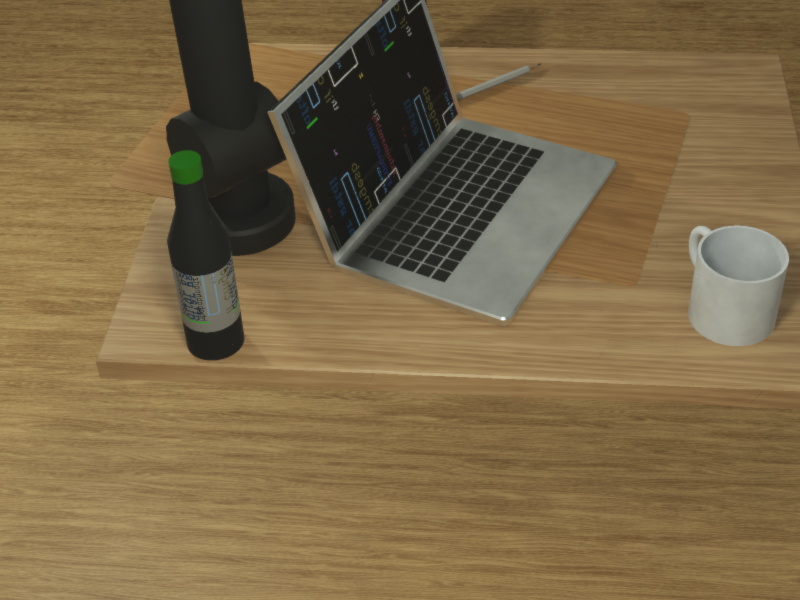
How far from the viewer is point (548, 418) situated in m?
2.349

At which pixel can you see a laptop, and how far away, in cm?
[427, 174], 156.1 cm

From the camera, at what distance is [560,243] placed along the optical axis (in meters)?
1.462

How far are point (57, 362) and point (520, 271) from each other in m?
1.325

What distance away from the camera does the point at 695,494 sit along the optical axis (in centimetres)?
221.2

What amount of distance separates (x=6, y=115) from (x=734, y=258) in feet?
7.164

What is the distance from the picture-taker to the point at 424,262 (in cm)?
144.3

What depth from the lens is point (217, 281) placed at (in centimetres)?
129.5

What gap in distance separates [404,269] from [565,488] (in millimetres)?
909

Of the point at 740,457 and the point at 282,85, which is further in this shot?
the point at 740,457

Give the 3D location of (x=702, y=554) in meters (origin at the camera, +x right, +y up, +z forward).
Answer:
(0.483, -0.406, 2.121)

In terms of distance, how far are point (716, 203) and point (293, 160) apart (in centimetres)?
49.7

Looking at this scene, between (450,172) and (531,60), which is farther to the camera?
(531,60)

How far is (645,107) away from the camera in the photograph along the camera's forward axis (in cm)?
167.2

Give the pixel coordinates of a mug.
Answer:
(733, 300)

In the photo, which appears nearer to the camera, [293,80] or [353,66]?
[353,66]

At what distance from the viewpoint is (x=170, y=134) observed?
143.4cm

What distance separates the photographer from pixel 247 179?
56.86 inches

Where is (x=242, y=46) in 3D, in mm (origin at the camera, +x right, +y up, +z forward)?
(-161, 258, 1355)
